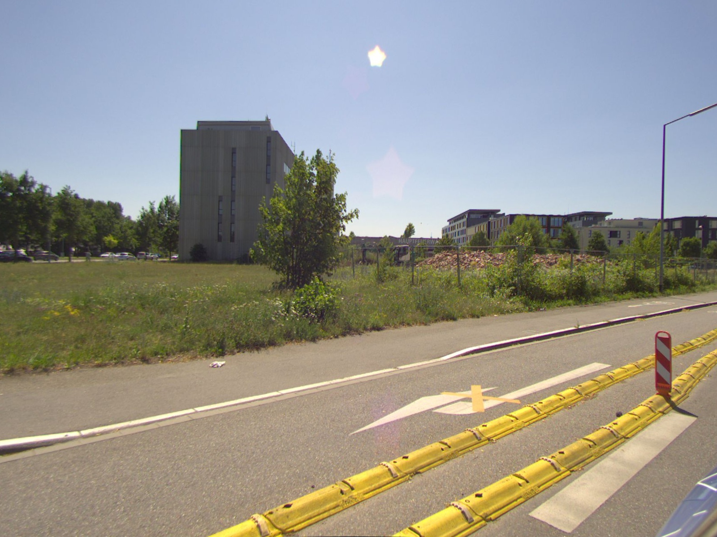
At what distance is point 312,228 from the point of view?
16.3 metres

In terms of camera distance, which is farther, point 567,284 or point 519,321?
point 567,284

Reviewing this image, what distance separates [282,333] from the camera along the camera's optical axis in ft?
26.1

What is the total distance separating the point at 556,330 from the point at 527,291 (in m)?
5.00

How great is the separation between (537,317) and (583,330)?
1492 mm

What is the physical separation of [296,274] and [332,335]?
8.82 m

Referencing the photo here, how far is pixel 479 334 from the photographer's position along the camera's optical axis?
353 inches

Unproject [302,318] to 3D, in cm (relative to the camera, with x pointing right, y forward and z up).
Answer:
(-107, 845, -92)

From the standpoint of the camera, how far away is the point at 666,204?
22.2 m

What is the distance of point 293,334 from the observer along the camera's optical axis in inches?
316

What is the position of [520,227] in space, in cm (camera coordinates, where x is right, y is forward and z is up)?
(2553, 7039, 633)

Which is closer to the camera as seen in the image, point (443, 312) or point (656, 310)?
point (443, 312)

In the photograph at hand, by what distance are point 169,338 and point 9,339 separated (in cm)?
216

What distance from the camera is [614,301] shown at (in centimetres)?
1702

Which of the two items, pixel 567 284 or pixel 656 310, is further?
pixel 567 284

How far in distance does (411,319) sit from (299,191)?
7.55 m

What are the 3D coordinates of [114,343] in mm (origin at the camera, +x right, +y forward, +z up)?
(-3689, 6691, -1096)

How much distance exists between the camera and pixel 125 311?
9.95m

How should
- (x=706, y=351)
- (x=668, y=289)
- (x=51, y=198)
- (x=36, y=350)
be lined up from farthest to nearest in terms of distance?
(x=51, y=198) > (x=668, y=289) > (x=706, y=351) > (x=36, y=350)

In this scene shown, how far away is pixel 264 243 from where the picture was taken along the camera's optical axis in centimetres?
1647

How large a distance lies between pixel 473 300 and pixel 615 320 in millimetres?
3670

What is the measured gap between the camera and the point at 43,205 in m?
51.7

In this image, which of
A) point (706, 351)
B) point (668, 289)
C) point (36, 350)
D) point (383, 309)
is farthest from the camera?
point (668, 289)
